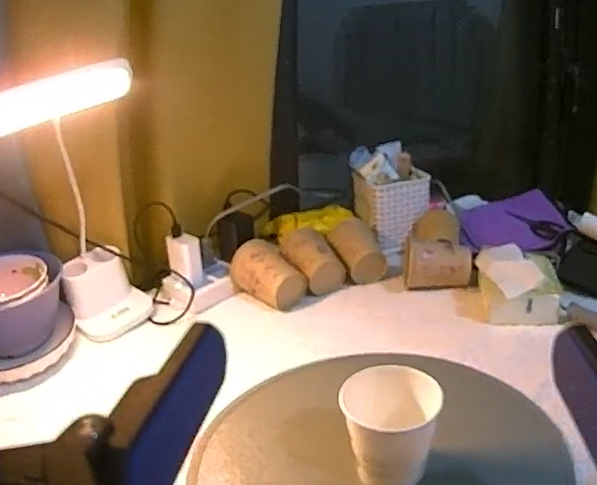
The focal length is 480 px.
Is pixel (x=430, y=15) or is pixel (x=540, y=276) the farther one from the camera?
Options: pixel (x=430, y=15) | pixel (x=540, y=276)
pixel (x=430, y=15)
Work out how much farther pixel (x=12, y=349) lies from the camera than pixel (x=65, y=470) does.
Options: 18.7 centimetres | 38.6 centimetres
38.6 centimetres
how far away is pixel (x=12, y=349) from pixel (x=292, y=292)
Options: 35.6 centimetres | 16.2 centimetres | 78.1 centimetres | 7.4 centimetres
35.6 centimetres
